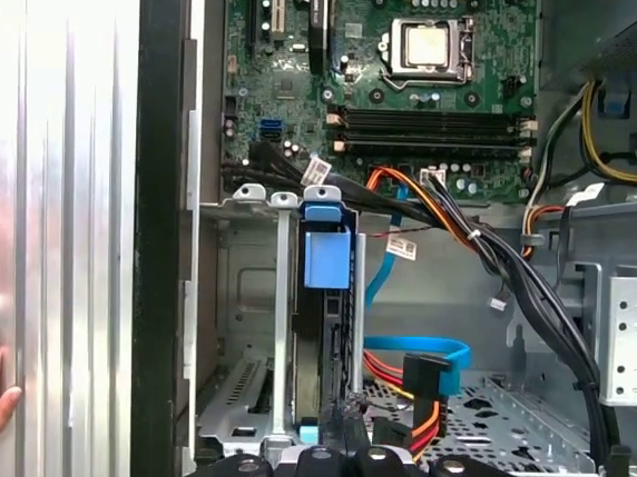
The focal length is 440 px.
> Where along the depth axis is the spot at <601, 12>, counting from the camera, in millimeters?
286
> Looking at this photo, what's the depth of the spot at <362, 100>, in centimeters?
34.9
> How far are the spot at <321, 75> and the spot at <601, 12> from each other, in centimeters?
18.5
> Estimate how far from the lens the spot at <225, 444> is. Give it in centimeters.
20.3
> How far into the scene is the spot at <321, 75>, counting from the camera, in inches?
12.9
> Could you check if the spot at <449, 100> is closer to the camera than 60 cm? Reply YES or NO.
YES
